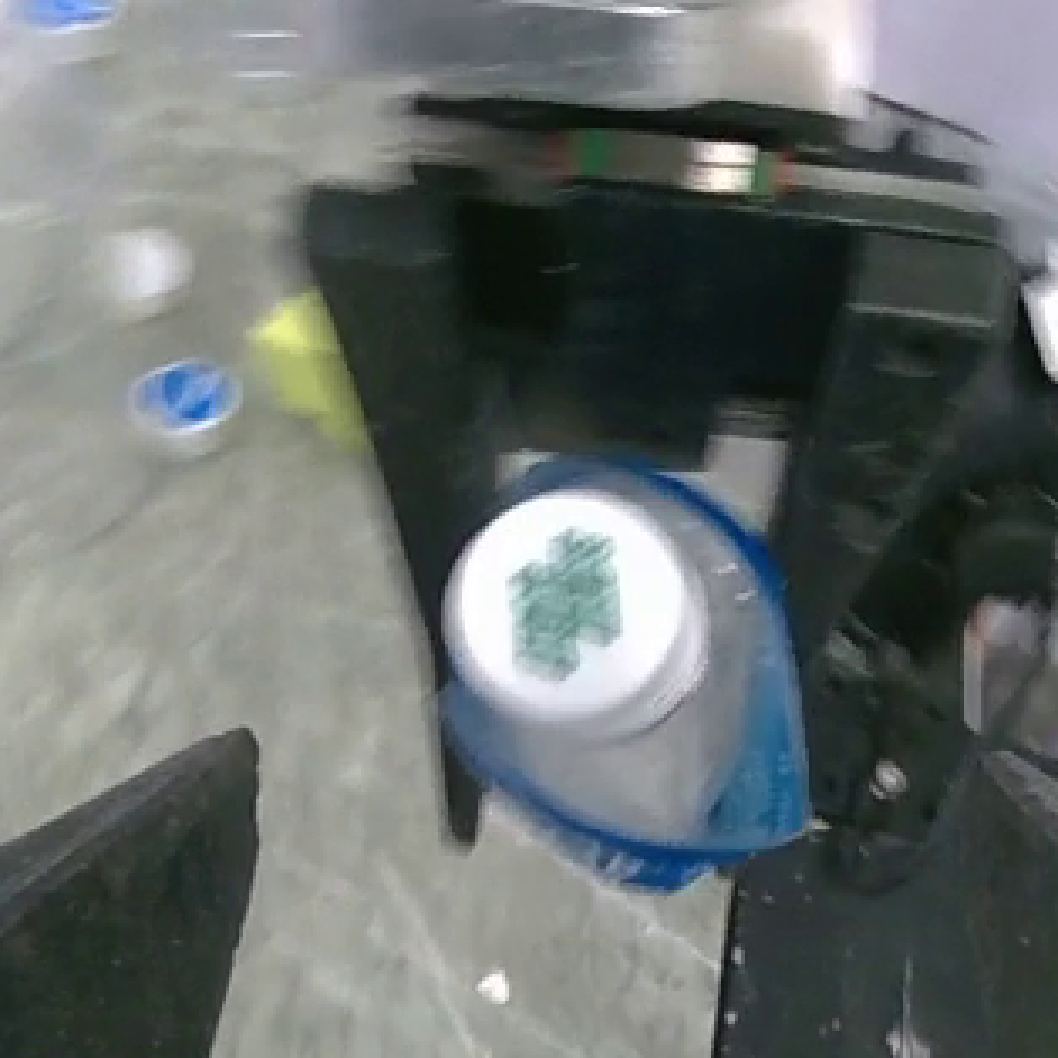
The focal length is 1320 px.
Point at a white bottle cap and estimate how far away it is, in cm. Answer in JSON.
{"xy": [611, 655], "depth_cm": 16.2}
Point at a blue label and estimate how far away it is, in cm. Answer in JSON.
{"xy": [65, 5], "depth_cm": 51.6}
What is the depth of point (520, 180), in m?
0.18
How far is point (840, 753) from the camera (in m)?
0.47
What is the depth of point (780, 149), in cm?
17.4
